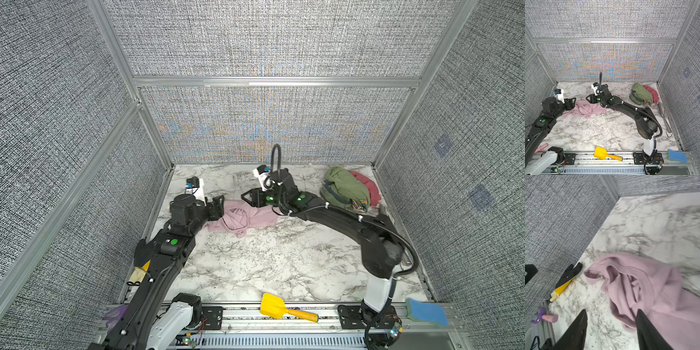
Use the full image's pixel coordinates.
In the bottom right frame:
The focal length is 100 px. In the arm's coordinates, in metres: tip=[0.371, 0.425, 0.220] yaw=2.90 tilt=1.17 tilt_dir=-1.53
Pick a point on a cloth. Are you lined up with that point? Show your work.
Cloth: pixel (658, 296)
Where the gripper would land if lowered straight down: (658, 324)
Offset right in the image ≈ 0.024 m
Offset up in the image ≈ 0.046 m
Image right, in the arm's axes = (cos(yaw), sin(yaw)) = (cos(2.90), sin(2.90)) = (-0.971, 0.239)
Image up, in the arm's axes = (-sin(yaw), cos(yaw)) = (-0.239, -0.971)
Move = offset right × image right + offset up × image up = 0.024 × (-0.971, 0.239) + 0.046 × (-0.239, -0.971) = (-0.034, -0.039) m
Target = tip + move = (0.371, 0.425) + (-0.034, -0.039) = (0.337, 0.386) m
Length of the move = √((-0.034)² + (-0.039)²) = 0.052 m
Lined up (within 0.02 m)? 0.052 ≥ 0.02, so no
